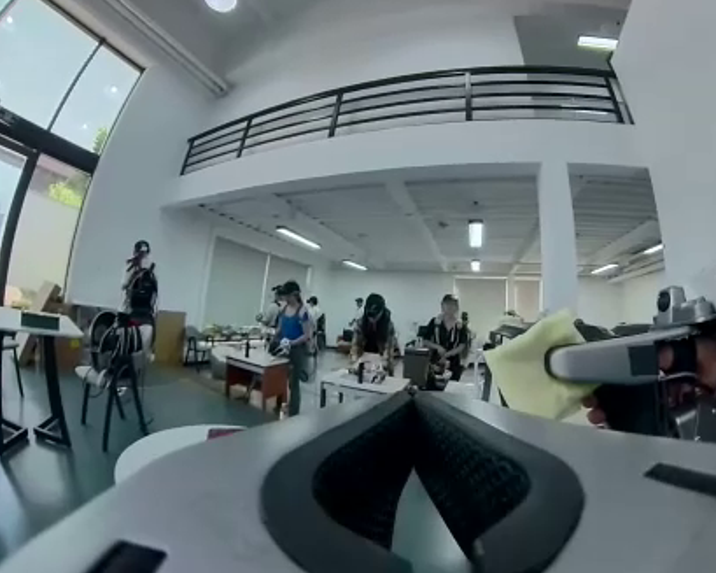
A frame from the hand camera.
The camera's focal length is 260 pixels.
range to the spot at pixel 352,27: 9.8 feet
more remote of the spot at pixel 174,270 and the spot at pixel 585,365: The spot at pixel 174,270
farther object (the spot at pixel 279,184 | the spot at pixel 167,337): The spot at pixel 167,337
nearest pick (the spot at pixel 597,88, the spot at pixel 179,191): The spot at pixel 597,88
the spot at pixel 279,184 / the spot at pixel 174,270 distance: 9.4 feet
